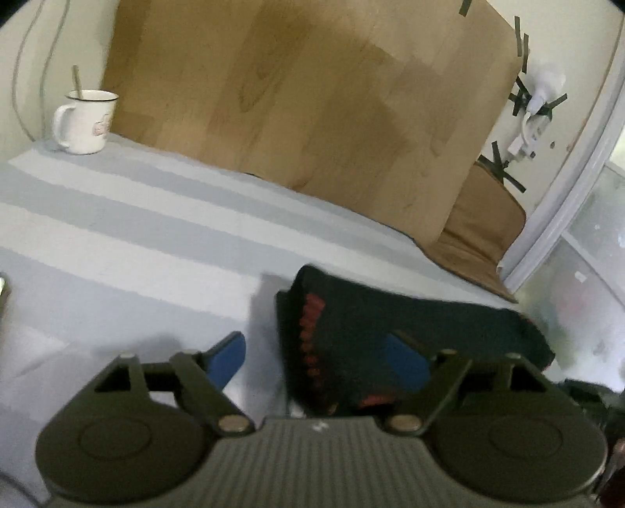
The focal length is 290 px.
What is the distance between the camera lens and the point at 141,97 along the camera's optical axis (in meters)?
0.367

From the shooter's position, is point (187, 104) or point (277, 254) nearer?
point (277, 254)

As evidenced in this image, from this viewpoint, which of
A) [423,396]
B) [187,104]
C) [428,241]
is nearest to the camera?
[423,396]

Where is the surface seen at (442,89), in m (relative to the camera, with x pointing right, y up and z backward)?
(0.240, 0.345, -0.457)

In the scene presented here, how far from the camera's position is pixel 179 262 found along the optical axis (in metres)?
0.247

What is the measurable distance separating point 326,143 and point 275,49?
0.651ft

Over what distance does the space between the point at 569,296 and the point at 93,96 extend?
1.134 meters

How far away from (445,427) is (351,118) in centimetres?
52.2

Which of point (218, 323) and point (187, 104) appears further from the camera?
point (187, 104)

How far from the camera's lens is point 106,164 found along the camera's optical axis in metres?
0.307

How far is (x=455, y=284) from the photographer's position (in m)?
0.526

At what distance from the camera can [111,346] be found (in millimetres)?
154

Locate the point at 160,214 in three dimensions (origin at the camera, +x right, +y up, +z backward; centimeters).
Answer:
(-17.4, 5.8, -28.6)

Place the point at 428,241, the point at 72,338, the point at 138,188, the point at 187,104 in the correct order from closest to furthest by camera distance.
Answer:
the point at 72,338 < the point at 138,188 < the point at 187,104 < the point at 428,241

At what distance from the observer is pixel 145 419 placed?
5.4cm

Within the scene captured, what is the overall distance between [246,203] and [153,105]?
0.842ft

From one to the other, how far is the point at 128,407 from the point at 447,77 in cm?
63.1

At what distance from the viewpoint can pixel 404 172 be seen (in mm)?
563

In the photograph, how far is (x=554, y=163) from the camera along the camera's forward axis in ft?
2.009

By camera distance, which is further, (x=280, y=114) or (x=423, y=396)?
(x=280, y=114)

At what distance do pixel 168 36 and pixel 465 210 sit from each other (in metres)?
0.710

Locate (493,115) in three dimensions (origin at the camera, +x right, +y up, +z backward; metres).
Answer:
(0.389, 0.338, -0.503)

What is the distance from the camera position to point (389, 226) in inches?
24.66
